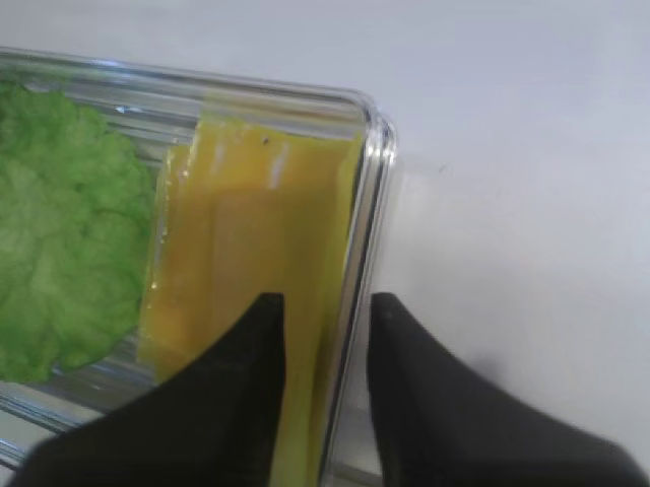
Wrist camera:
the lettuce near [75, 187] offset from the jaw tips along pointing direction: 3.5 inches
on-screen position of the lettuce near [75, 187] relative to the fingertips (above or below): above
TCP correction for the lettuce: 3.9 inches to the left / 0.4 inches up
